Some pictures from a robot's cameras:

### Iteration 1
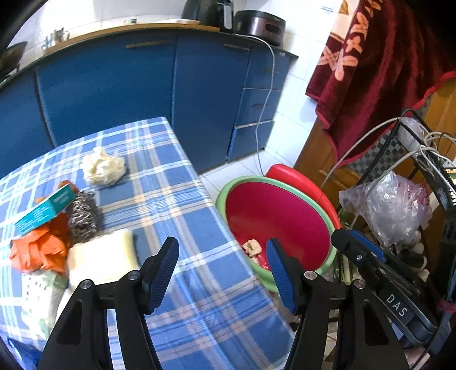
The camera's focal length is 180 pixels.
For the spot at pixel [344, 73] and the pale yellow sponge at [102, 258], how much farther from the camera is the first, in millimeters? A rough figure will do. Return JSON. {"answer_mm": 300}

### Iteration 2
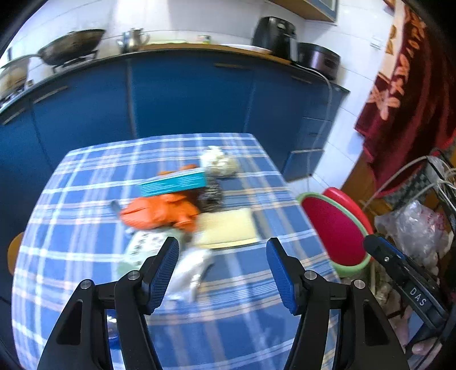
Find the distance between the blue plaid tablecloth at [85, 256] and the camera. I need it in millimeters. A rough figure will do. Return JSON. {"answer_mm": 183}
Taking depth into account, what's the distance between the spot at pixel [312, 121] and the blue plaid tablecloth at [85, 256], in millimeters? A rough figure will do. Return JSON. {"answer_mm": 1169}
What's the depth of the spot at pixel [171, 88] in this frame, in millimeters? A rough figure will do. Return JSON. {"answer_mm": 497}

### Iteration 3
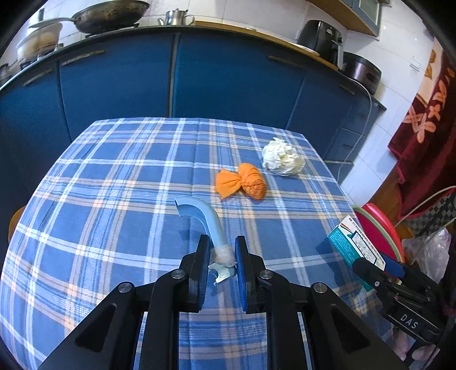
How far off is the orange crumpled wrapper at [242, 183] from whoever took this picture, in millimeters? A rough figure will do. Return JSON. {"answer_mm": 227}
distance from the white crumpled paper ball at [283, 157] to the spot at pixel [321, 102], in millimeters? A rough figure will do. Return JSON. {"answer_mm": 608}
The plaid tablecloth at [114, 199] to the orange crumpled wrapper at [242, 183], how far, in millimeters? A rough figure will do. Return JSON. {"answer_mm": 168}

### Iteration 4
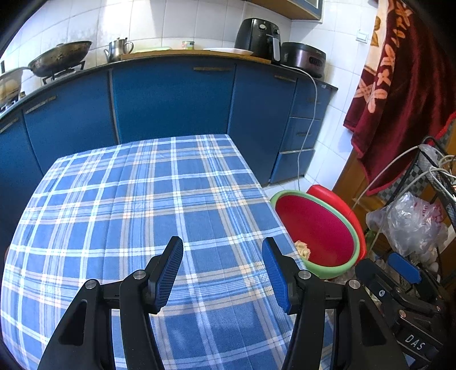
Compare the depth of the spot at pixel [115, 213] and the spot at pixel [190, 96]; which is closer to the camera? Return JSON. {"answer": "spot at pixel [115, 213]"}
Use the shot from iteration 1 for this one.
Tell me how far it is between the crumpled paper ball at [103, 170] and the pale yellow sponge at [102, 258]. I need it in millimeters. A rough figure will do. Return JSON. {"answer_mm": 117}
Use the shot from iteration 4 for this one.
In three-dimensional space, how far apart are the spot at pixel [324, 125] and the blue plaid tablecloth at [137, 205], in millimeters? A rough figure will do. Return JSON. {"answer_mm": 1266}
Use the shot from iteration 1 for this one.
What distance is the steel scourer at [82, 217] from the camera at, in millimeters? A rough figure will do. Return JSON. {"answer_mm": 147}
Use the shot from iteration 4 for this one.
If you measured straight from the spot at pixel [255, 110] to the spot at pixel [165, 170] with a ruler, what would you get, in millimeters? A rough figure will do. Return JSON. {"answer_mm": 588}
